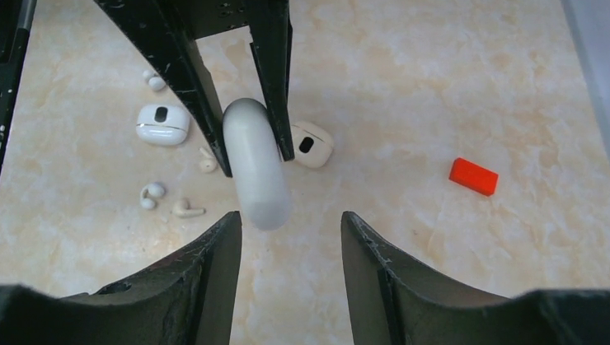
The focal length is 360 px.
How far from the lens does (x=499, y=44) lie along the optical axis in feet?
1.571

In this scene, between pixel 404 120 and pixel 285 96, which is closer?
pixel 285 96

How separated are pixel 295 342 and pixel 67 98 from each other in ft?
1.190

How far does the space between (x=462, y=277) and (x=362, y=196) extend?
0.454ft

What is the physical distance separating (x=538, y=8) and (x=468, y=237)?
0.358 meters

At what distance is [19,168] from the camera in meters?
0.367

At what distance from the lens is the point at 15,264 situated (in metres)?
0.341

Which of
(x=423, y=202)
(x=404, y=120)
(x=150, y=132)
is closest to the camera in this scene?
(x=150, y=132)

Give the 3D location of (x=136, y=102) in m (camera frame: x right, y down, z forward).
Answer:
(-0.192, -0.080, 0.401)

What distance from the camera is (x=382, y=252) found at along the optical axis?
10.1 centimetres

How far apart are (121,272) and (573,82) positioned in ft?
1.957

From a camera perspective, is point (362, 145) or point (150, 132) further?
point (362, 145)

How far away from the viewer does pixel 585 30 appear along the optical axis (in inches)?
19.66

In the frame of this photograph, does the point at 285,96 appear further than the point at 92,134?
No

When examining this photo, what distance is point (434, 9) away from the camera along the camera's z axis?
0.484 m

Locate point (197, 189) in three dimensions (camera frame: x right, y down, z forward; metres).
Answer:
(-0.115, 0.019, 0.381)

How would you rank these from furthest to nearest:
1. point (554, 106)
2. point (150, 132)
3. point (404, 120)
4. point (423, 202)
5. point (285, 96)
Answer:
point (554, 106) → point (404, 120) → point (423, 202) → point (150, 132) → point (285, 96)

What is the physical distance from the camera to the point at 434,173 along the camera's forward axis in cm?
41.5

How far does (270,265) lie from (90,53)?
323 mm

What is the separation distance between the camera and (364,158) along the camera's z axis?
41.1 centimetres

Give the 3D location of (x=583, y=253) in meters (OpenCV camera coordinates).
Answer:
(0.319, 0.093, 0.407)

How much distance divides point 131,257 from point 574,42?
627 mm

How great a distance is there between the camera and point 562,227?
41.3cm
